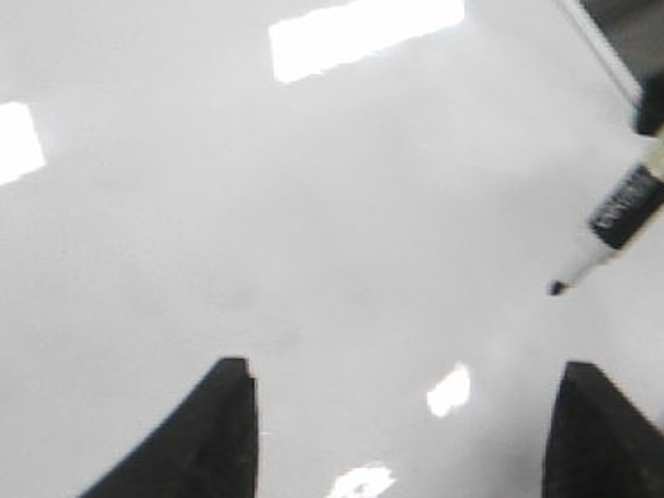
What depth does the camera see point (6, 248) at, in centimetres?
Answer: 28.3 cm
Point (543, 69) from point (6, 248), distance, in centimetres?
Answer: 33.1 cm
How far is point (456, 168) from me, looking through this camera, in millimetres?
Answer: 422 mm
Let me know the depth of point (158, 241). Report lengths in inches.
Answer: 12.3 in
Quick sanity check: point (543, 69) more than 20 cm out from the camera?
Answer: yes
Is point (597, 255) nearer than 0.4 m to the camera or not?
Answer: yes
